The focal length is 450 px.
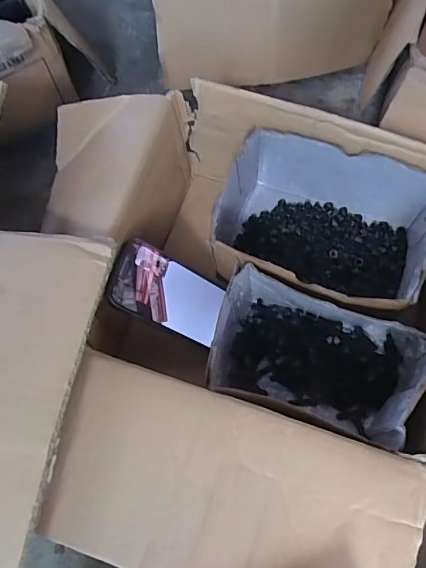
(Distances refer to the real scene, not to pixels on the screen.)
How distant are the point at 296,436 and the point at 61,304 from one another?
0.207 m

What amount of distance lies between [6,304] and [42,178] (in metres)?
0.290

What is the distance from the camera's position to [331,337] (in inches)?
18.79

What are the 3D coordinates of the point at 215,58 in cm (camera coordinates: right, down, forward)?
(0.5, -29.5, 61.5)

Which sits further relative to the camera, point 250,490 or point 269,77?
point 269,77

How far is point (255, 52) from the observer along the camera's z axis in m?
0.609

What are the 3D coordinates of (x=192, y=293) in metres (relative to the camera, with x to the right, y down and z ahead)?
(-0.021, 0.011, 0.472)

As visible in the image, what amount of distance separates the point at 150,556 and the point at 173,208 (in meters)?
0.369

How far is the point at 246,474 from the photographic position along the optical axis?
325 mm

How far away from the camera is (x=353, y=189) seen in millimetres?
512

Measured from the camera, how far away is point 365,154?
0.464 meters

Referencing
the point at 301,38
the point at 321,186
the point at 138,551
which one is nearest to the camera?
the point at 138,551

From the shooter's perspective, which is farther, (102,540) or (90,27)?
(90,27)

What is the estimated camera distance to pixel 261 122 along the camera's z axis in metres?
0.492

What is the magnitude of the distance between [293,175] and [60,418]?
362 mm

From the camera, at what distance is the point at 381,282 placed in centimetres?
48.9

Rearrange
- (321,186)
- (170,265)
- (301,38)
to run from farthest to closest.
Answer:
1. (301,38)
2. (321,186)
3. (170,265)

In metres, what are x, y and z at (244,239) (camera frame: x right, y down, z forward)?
(0.036, -0.050, 0.523)

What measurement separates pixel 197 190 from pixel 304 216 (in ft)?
0.454

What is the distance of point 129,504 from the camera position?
322 millimetres

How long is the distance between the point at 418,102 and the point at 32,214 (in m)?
0.471

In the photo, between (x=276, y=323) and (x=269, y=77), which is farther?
(x=269, y=77)

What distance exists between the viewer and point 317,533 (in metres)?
0.307
